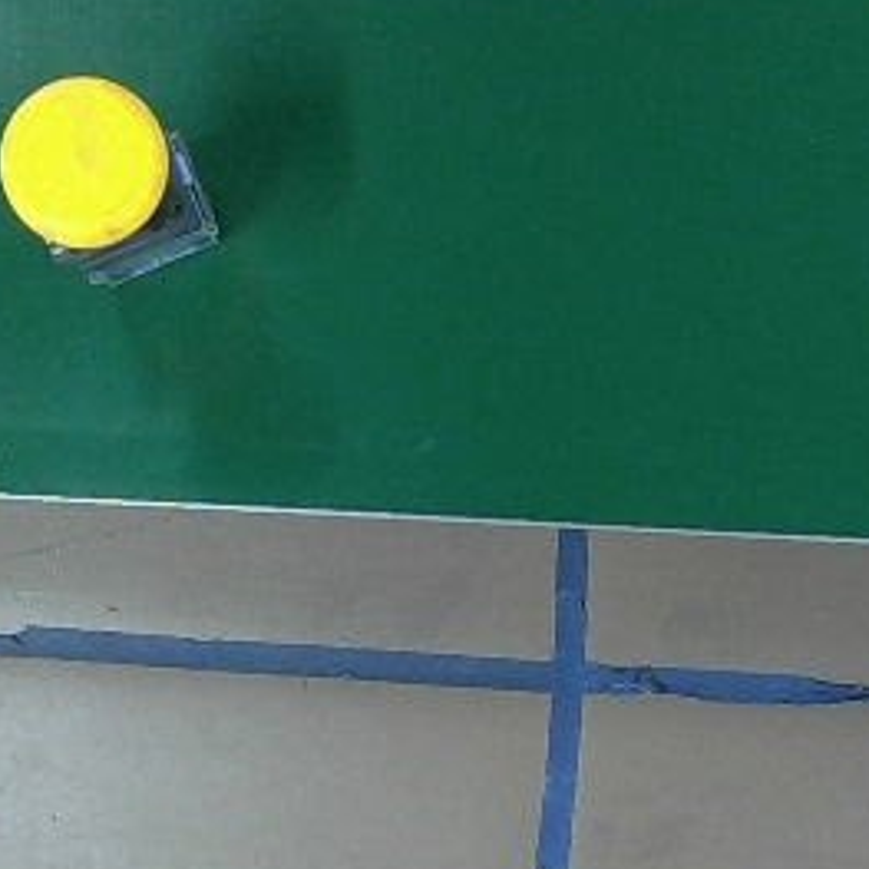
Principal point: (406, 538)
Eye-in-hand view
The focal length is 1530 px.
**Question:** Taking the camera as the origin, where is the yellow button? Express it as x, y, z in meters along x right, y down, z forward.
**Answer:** (-0.077, -0.091, 0.362)

